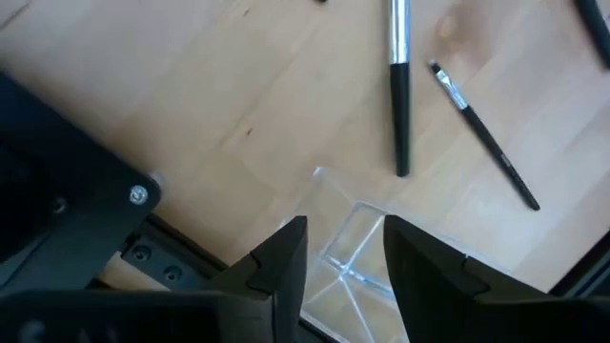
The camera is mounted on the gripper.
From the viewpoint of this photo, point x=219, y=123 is 0.176 m away.
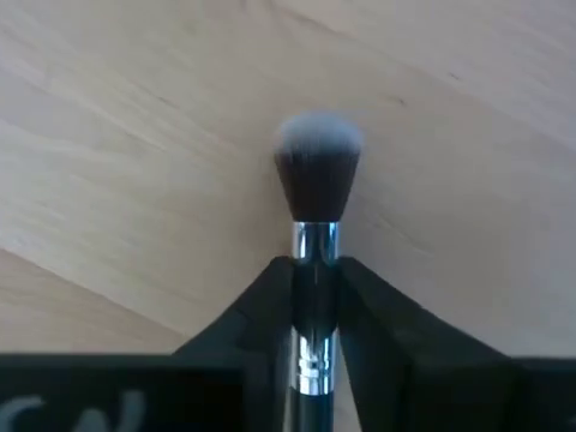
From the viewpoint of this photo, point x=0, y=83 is 0.090 m away.
